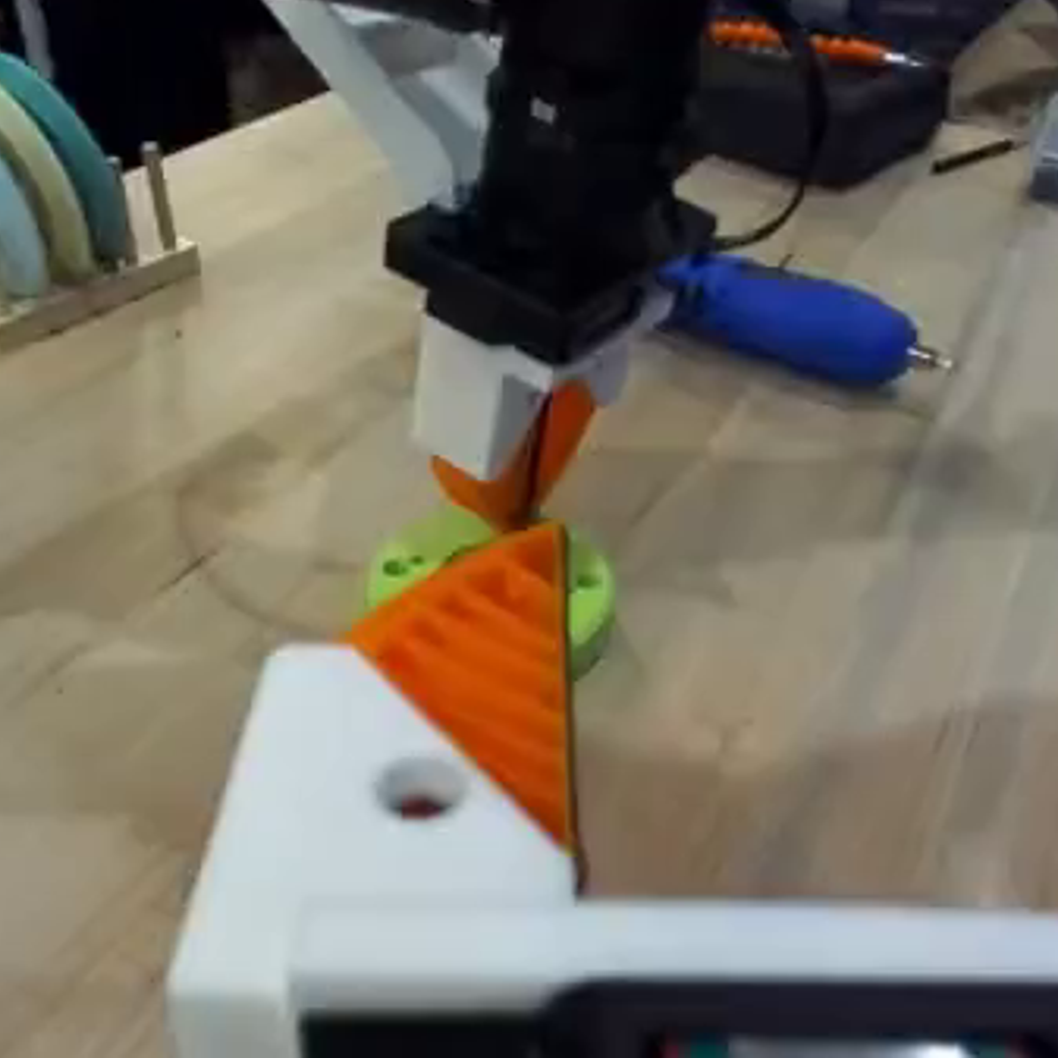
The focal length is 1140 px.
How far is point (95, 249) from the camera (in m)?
0.583
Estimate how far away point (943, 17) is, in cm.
178.4
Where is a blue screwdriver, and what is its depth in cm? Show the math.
Position in the image: (805, 321)
Edges: (790, 370), (819, 280)
Size in the image = √((819 − 790)² + (370 − 280)²) = 95 px
Real size ≈ 4.6 cm
Depth = focal length × real size / size in the image = 1140 × 4.6 / 95 = 55.2 cm
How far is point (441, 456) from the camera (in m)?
0.375
